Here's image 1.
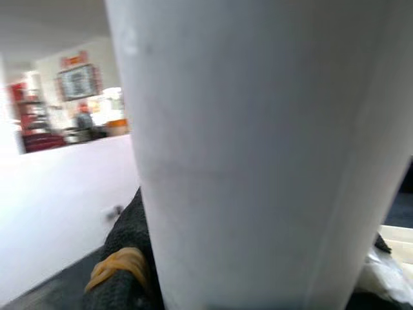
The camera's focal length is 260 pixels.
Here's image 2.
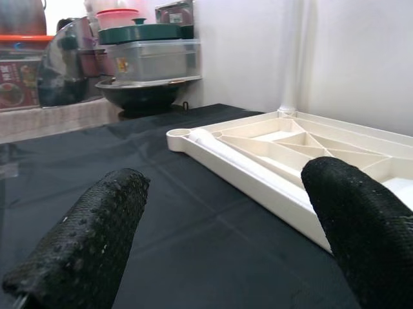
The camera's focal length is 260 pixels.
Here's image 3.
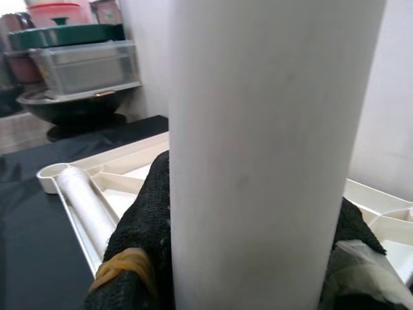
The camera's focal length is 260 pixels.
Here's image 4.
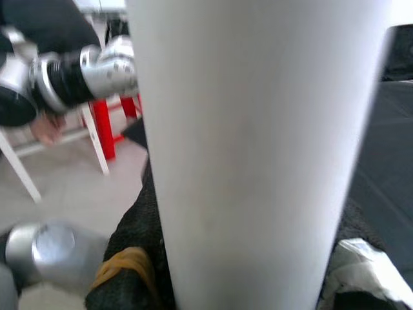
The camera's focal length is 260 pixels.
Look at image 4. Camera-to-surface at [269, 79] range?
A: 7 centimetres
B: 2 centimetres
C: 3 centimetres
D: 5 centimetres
D
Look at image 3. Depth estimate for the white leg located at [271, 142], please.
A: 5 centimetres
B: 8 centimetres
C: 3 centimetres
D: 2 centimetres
A
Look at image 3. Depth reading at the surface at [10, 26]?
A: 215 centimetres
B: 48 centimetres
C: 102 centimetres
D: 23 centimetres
C
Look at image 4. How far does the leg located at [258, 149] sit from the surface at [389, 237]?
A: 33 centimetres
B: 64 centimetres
A
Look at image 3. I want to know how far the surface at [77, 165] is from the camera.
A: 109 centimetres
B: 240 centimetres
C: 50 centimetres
C
